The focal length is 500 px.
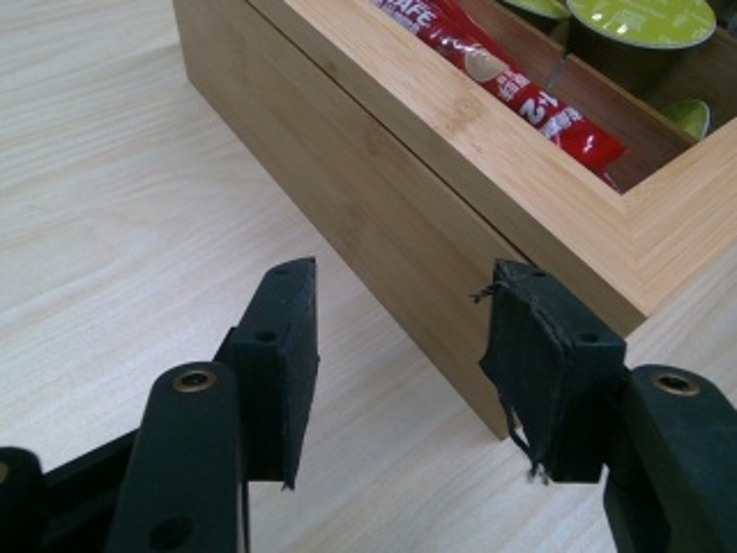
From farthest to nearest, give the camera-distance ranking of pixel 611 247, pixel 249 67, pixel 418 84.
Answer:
pixel 249 67
pixel 418 84
pixel 611 247

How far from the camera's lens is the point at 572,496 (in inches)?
6.40

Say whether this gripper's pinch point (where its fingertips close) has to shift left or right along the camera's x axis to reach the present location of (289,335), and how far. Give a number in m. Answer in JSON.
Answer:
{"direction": "left", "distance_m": 0.021}

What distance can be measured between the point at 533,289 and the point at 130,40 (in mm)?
276

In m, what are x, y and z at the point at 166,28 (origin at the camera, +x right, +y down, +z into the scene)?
(-0.114, -0.141, 0.281)

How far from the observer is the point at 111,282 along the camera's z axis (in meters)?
0.187

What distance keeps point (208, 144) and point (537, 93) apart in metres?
0.151

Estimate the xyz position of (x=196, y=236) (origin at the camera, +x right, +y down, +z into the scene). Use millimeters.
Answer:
(-70, -16, 203)

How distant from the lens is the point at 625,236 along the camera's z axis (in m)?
0.111

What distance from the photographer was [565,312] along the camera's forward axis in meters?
0.080

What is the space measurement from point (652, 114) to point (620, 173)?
22 millimetres

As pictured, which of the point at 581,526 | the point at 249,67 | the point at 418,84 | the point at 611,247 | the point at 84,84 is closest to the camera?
the point at 611,247

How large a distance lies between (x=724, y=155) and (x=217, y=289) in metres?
0.166

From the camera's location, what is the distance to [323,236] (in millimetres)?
210

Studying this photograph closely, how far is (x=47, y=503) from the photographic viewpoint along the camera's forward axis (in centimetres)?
5.9

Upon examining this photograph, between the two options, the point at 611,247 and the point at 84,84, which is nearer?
the point at 611,247

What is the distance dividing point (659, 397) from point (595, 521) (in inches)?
4.59

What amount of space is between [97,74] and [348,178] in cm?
17.0

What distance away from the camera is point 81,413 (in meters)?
0.159

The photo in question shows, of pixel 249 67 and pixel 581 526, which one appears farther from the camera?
pixel 249 67

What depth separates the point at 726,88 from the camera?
195mm

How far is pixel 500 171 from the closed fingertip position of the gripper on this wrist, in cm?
4.0

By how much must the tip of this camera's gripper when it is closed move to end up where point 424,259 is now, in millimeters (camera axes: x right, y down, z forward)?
(9, -13, 41)

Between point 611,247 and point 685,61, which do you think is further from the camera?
point 685,61

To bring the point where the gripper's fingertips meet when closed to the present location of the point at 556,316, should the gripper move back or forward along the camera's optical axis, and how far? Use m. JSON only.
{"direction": "back", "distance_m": 0.035}

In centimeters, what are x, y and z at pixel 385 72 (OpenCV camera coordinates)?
(0.5, -5.5, 13.5)

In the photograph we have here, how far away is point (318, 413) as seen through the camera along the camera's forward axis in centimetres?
16.8
